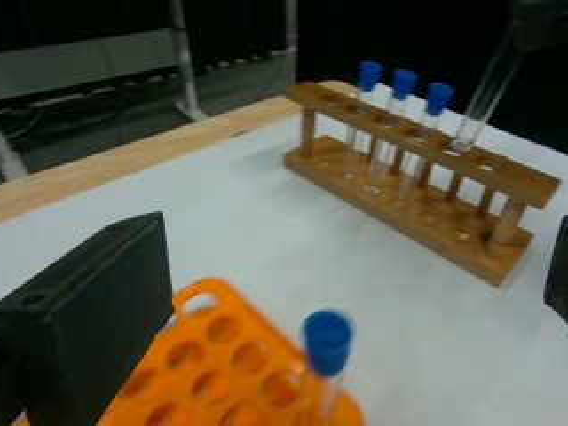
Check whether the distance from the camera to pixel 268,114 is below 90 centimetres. yes
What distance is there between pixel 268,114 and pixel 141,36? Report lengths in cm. 134.0 centimetres
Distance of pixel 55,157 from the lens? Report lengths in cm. 161.4 centimetres
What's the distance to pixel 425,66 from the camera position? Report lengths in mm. 1045 millimetres
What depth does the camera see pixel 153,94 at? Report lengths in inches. 82.2 inches
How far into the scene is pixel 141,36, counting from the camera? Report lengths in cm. 163.3 centimetres
